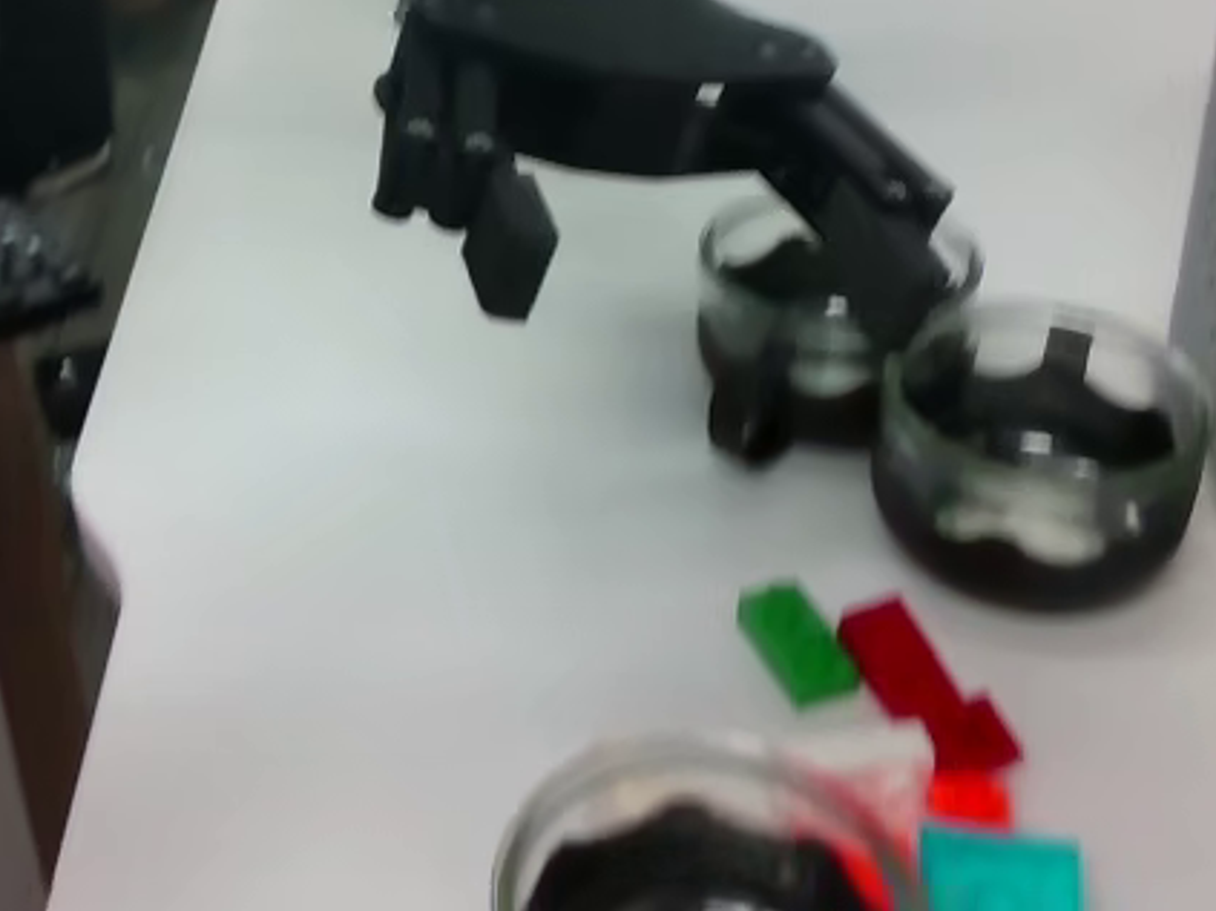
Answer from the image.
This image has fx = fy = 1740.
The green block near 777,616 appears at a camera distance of 41 centimetres.
